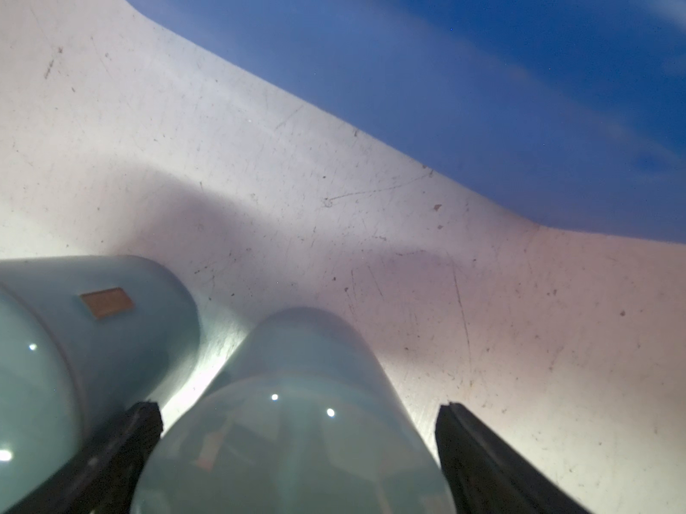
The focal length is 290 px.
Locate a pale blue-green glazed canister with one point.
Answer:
(288, 357)

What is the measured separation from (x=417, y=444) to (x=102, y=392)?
83 millimetres

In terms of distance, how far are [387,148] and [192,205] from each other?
104 mm

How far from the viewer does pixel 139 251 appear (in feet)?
0.46

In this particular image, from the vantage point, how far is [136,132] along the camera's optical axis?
137 millimetres

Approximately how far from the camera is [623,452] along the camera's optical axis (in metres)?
0.17

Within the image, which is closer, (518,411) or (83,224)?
(83,224)

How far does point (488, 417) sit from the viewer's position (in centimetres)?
16.1

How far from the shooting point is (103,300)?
0.275 ft

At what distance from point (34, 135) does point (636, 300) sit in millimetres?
320

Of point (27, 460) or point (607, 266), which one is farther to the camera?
point (607, 266)

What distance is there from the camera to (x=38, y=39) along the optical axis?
0.13m

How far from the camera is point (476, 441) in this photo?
8.4 cm

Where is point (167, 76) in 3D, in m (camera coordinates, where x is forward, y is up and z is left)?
(0.137, 0.087, 0.091)

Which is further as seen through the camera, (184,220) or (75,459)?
(184,220)

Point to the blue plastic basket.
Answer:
(530, 88)

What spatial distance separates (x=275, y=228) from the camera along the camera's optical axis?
0.15 meters

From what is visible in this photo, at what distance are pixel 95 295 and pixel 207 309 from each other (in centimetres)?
6.3

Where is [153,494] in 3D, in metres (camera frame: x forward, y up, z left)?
(0.058, -0.049, 0.041)
